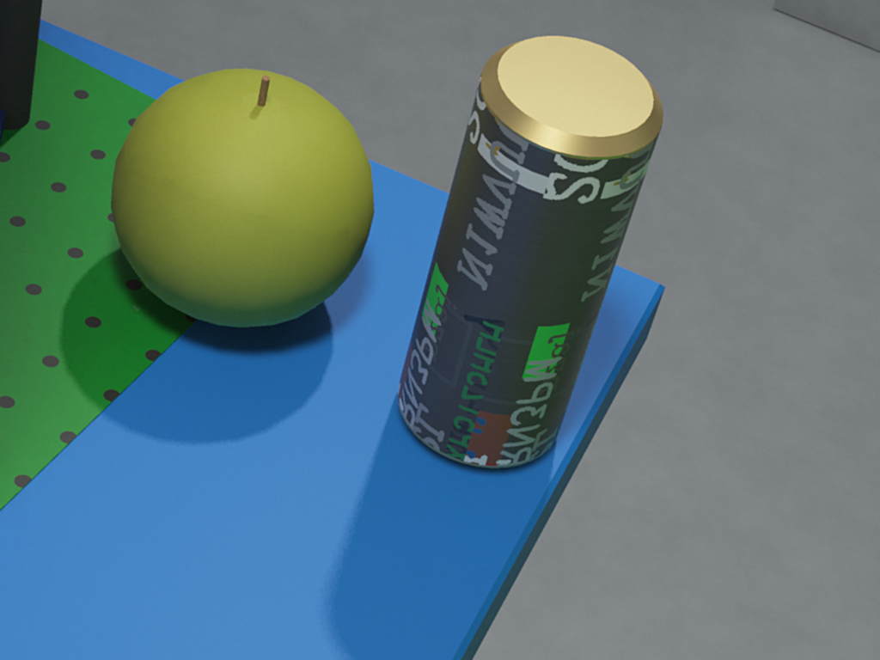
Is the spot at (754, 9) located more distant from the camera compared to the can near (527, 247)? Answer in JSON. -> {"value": true}
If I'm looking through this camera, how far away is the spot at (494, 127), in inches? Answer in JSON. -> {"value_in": 26}
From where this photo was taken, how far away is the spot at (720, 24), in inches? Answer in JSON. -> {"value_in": 101}
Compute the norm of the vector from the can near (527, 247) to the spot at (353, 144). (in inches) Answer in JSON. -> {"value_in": 3}
